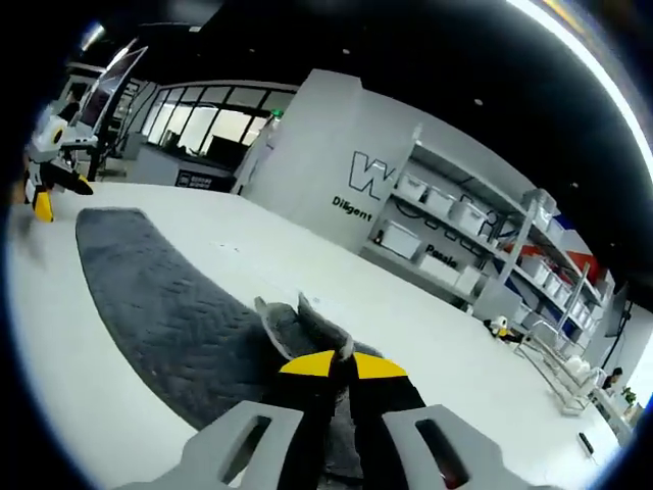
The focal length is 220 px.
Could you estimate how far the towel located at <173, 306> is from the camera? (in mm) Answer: 185 millimeters
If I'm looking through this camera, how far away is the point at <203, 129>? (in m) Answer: 3.353 meters
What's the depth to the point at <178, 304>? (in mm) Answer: 192 millimeters
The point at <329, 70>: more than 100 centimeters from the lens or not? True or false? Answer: true
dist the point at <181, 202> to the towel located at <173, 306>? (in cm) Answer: 49.4 centimeters
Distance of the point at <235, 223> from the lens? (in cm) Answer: 58.9 centimeters
